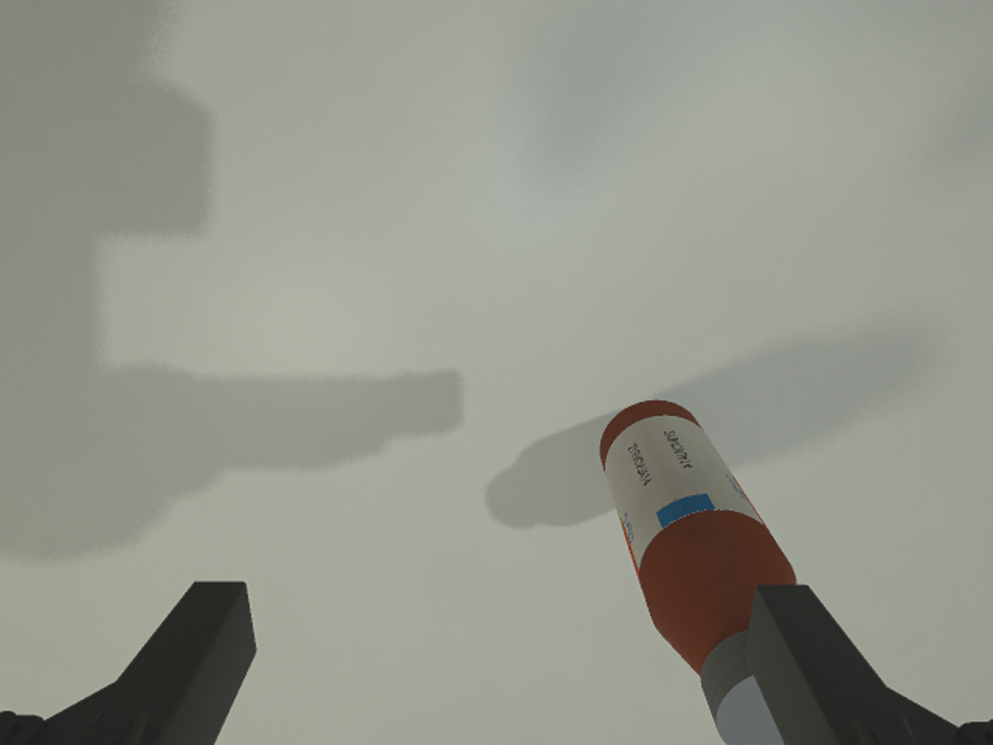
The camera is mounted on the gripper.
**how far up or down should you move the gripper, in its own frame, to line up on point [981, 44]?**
10.7 centimeters up

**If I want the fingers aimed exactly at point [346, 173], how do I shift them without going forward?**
5.6 centimeters to the left; 6.5 centimeters up

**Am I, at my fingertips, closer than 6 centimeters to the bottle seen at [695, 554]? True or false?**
false

